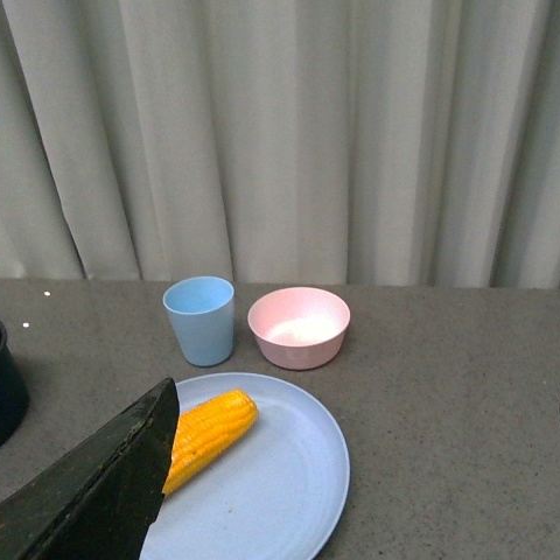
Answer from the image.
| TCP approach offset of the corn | 21.3 centimeters |
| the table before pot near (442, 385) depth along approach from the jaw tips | 30.8 centimeters |
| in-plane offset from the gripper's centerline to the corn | Left: 10.0 centimeters, down: 23.6 centimeters |
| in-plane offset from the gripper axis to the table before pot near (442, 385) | Right: 12.2 centimeters, down: 27.8 centimeters |
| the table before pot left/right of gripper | Right |
